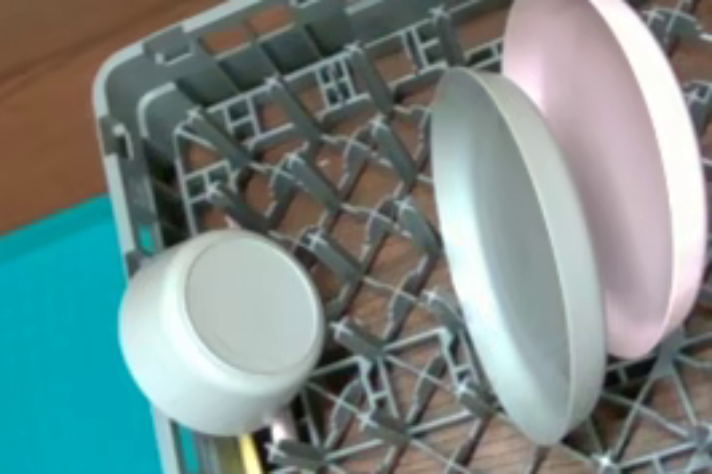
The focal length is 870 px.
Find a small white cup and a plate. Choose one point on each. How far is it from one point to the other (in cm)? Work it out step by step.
Small white cup: at (223, 322), depth ≈ 46.2 cm
Plate: at (584, 57), depth ≈ 41.9 cm
Offset across the image ≈ 22.2 cm
Depth offset = 46.2 - 41.9 = 4.3 cm
Straight-line distance = sqrt(offset across the image^2 + depth offset^2) = sqrt(22.2^2 + 4.3^2) = 22.6 cm
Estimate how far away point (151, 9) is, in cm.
68.3
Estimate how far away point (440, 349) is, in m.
0.517
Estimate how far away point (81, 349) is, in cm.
61.7
